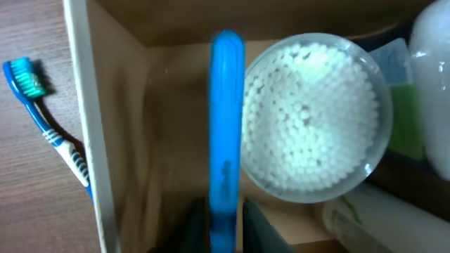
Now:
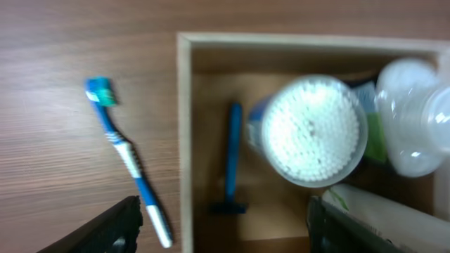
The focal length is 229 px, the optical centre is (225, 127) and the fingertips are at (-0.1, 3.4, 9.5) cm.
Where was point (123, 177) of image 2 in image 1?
[72, 185]
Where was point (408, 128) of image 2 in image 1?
out of view
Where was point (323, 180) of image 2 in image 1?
[325, 190]
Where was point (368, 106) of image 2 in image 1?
[394, 76]
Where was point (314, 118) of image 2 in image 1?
[309, 99]
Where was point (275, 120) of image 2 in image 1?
[250, 106]
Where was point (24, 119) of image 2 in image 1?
out of view
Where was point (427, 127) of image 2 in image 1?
out of view
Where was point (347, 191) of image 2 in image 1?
[360, 196]
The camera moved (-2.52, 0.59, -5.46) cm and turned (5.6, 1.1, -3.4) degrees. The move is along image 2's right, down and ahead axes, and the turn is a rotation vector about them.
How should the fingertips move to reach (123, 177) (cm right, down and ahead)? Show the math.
In image 1: (72, 185)
Lens distortion: small
Corrected for the turn = (72, 185) rotated by (-5.6, -1.1, 3.4) degrees = (57, 201)
Shift in x = 57 - 123 = -66 px
Pixels from centre = 57 - 225 = -168 px
Depth = (focal length * move right - pixels from centre * move ahead) / shift = (229 * (-2.52) - (-168) * (-5.46)) / (-66) = (-577.08 - 917.28) / (-66) = -1494.36 / (-66) = 22.6 cm
Right of the camera = (x - centre x) * depth / focal length = (123 - 225) * 22.6 / 229 = -10.1 cm
Down from the camera = (y - centre y) * depth / focal length = (177 - 127) * 22.6 / 229 = 4.9 cm
From the fingertips = (right, down, depth) - fingertips = (-10.1, 4.9, 22.6) - (-0.1, 3.4, 9.5) = (-10.0, 1.5, 13.1) cm
Between the fingers? no
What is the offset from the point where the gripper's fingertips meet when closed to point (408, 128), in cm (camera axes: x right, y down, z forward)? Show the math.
In image 1: out of view, so can't triangulate
Depth ≈ 13.8 cm
Right of the camera ≈ 11.2 cm
Down from the camera ≈ 0.1 cm
From the fingertips = (right, down, depth) - fingertips = (11.2, 0.1, 13.8) - (-0.1, 3.4, 9.5) = (11.3, -3.3, 4.3) cm
Between the fingers? no
